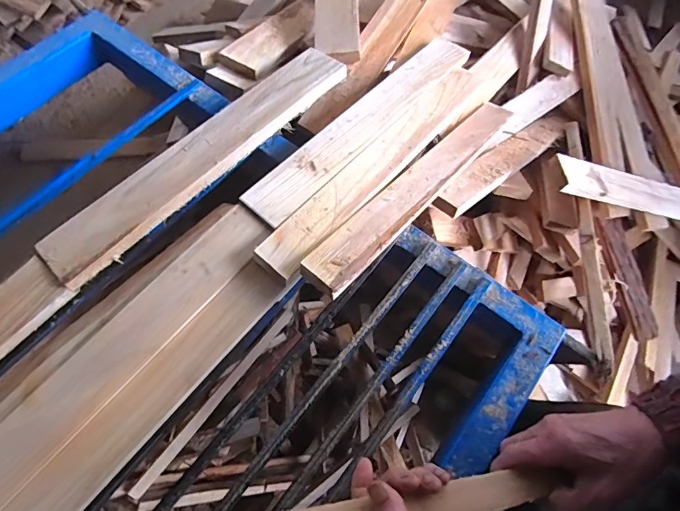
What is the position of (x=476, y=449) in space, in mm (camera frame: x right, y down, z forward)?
(143, 203, 439)

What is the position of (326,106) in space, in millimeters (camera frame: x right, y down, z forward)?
(-23, -238, 668)

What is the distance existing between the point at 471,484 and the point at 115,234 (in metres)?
0.458

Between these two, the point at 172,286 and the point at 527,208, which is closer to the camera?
the point at 172,286

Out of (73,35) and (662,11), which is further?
(662,11)

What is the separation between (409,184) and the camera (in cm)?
57.3

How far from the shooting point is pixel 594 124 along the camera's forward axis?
2.704 feet

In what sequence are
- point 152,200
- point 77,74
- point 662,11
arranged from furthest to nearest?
point 662,11 > point 77,74 > point 152,200

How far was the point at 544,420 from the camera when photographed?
0.380m

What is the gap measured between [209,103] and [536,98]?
59.6 centimetres

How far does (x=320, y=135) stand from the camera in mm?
588

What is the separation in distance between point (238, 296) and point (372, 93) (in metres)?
0.377

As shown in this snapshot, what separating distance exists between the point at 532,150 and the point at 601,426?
0.530 m

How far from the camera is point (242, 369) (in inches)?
38.30

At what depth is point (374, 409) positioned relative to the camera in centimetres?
114.6

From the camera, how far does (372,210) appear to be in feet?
1.740

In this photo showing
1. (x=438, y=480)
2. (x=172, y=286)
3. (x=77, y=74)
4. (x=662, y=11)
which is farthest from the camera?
(x=662, y=11)

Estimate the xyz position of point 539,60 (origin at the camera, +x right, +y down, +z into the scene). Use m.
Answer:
(0.395, -0.385, 0.834)

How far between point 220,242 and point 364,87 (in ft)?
1.252

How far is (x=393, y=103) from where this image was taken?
637 mm

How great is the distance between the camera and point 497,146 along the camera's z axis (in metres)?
0.753

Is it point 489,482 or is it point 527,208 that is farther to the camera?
point 527,208

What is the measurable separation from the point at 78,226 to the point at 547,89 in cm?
82.5
